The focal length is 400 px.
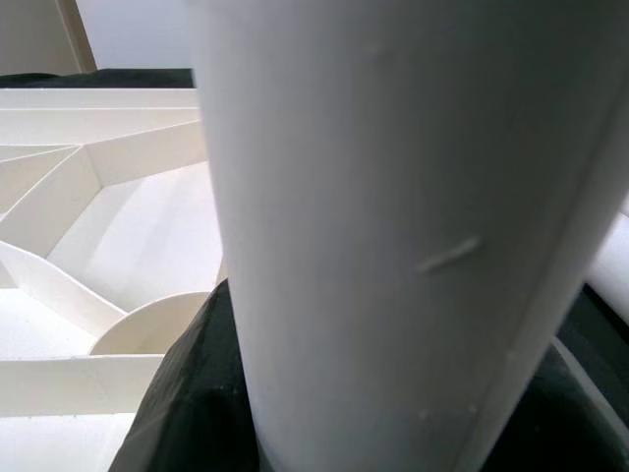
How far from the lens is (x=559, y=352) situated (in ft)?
0.231

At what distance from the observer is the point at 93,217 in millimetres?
348

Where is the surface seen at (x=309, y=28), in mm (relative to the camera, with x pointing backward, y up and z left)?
(-41, 21, 1)

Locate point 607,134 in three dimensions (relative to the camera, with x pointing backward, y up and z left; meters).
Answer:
(-0.048, 0.012, -0.035)

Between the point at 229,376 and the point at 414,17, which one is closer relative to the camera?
the point at 414,17

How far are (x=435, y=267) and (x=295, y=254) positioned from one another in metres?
0.018

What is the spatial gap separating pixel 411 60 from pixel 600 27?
0.066 ft

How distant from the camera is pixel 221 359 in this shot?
6.2 cm

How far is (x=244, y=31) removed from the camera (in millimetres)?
44

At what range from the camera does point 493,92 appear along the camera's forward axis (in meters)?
0.040

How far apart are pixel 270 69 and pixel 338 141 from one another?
0.44 inches

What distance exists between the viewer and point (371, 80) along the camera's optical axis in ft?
0.134

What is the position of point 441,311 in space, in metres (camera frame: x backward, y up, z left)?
(-0.051, -0.011, -0.016)

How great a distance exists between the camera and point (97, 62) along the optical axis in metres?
0.581

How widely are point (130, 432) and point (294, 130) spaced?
53 millimetres

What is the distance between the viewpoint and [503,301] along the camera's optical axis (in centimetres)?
5.3

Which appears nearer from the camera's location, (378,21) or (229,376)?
(378,21)

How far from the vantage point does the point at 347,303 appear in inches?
2.06
